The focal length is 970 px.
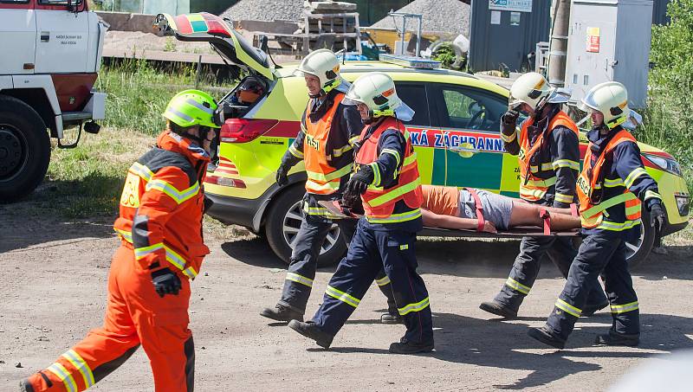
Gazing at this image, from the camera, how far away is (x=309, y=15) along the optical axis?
23.9 meters

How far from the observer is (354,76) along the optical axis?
9219 millimetres

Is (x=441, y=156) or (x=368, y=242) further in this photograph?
(x=441, y=156)

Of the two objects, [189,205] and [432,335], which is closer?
[189,205]

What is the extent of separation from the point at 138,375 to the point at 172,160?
6.02 feet

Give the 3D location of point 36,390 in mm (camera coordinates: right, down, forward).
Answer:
(-1595, 1004, 5004)

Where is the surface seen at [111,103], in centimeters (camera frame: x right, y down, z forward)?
(-368, -145, 1520)

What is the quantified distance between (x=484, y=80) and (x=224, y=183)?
8.95 ft

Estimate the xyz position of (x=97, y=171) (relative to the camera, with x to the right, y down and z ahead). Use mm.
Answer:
(-3206, -312, 12508)

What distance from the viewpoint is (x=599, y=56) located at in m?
12.7

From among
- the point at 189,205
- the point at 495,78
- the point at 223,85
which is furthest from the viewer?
the point at 495,78

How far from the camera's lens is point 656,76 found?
1524 cm

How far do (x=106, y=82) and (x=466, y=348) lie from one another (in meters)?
10.4

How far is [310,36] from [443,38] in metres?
5.42

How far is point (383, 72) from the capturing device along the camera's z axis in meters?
9.26

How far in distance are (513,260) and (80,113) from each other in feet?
18.5

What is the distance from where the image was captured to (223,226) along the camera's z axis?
35.0 feet

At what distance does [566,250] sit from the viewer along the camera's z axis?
26.5 ft

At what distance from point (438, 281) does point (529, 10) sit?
1681 centimetres

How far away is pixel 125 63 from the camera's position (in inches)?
679

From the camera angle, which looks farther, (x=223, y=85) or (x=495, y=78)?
(x=495, y=78)

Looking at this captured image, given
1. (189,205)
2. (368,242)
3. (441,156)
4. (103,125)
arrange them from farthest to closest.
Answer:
(103,125) > (441,156) > (368,242) > (189,205)

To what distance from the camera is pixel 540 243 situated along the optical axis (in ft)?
25.7
